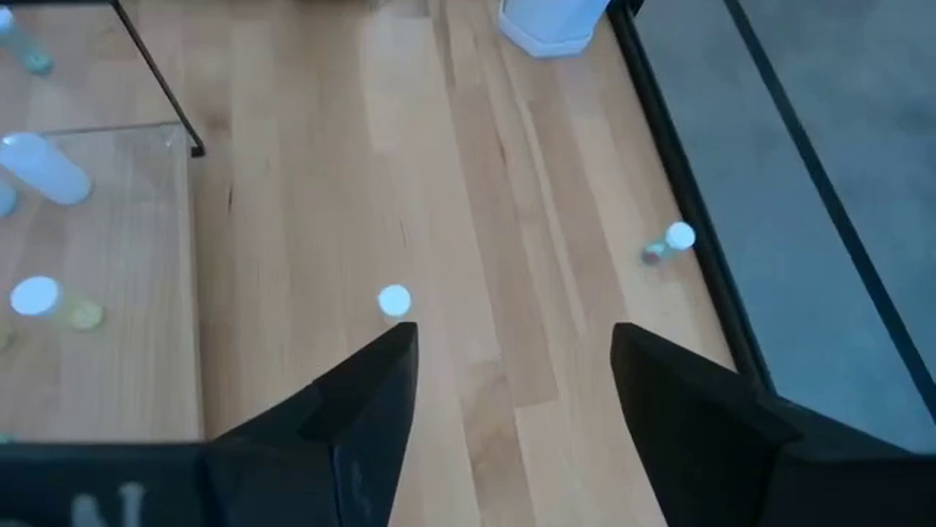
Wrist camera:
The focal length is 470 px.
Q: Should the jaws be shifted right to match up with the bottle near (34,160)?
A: no
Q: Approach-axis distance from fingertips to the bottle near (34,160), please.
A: Approx. 10.1 inches.
